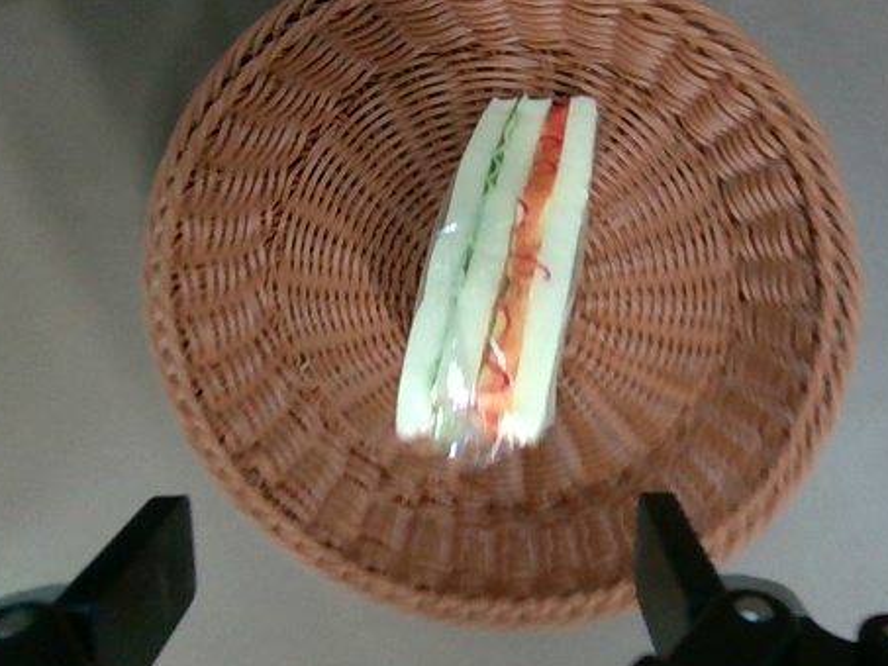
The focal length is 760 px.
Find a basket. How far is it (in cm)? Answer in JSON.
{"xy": [306, 169], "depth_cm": 34.3}
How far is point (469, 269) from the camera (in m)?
0.267
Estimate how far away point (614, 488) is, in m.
0.360
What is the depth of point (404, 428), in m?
0.241
